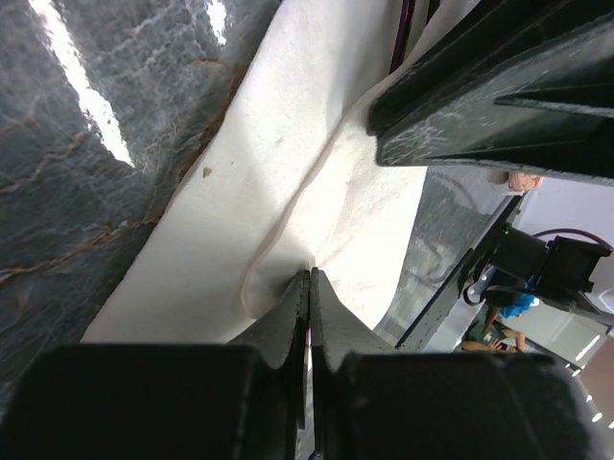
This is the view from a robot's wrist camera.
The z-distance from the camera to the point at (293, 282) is 5in.
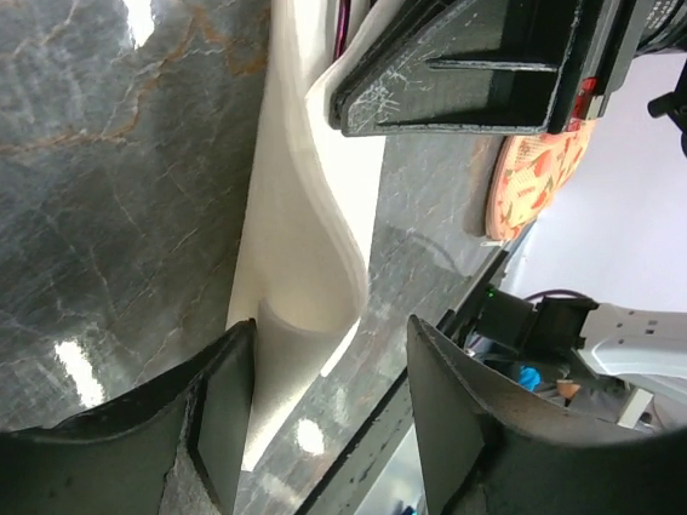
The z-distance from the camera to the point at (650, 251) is 29in.
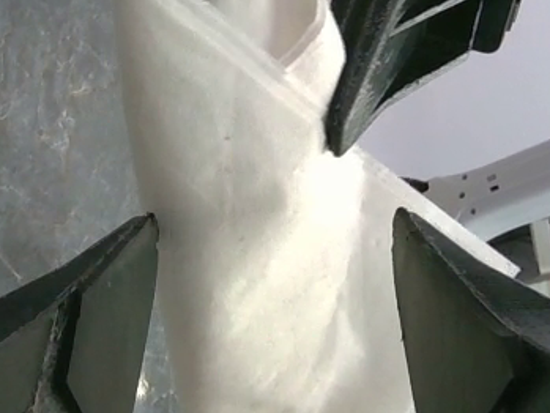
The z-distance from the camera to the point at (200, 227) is 6in.
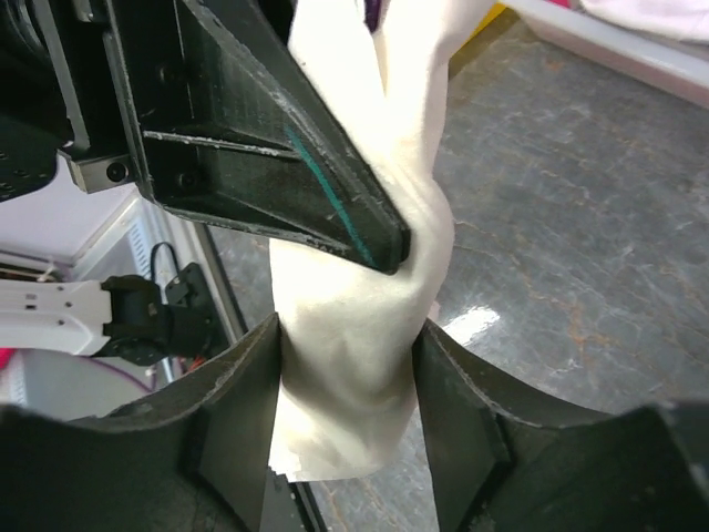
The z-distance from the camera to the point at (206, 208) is 5in.
